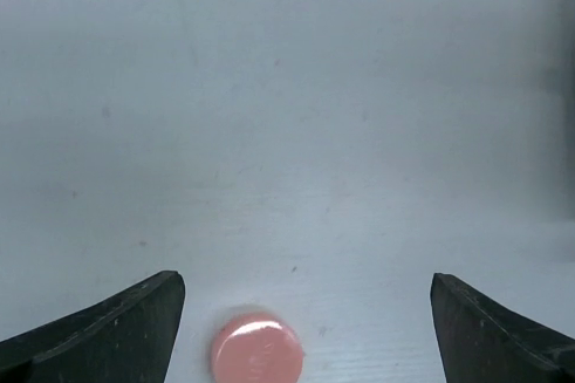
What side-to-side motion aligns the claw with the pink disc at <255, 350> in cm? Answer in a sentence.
The left/right displacement of the pink disc at <255, 350> relative to the tool tip is 3.4 cm left.

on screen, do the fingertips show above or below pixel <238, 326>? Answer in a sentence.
The fingertips appear above pixel <238, 326> in the picture.

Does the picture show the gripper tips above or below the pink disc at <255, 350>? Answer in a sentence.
The gripper tips appear above the pink disc at <255, 350> in the picture.

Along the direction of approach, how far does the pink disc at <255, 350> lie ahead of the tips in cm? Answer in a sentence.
The remaining forward travel before the fingers are even with the pink disc at <255, 350> is 3.5 cm.

